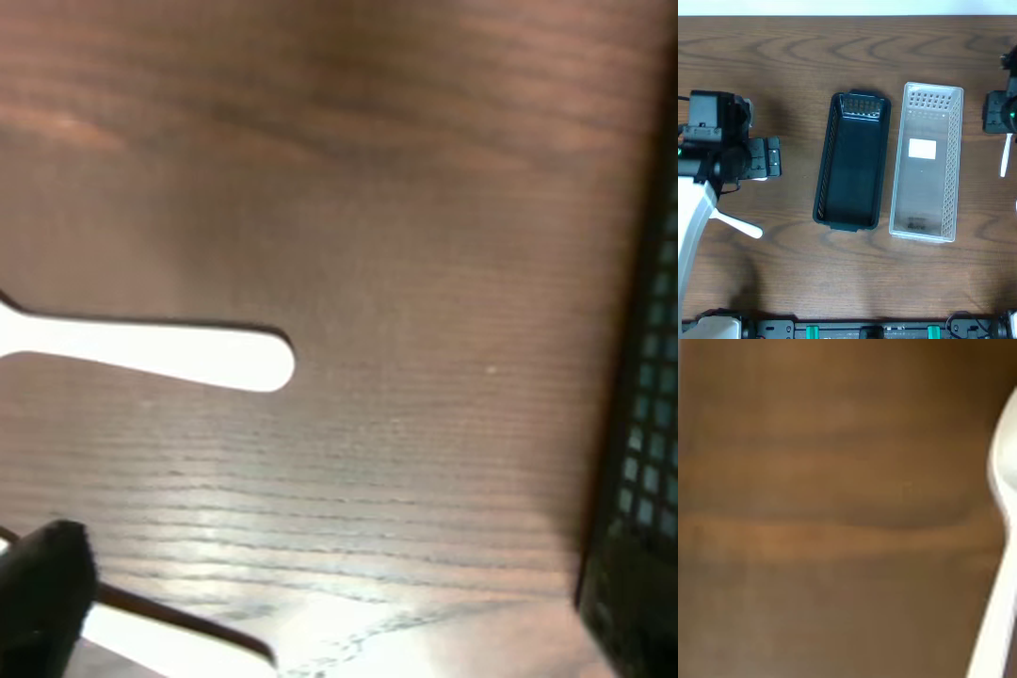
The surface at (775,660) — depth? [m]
0.296 m
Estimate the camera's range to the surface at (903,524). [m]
0.305 m
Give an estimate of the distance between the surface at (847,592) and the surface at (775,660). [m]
0.038 m
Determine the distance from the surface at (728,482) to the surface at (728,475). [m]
0.003 m
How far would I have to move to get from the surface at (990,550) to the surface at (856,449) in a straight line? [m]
0.064 m
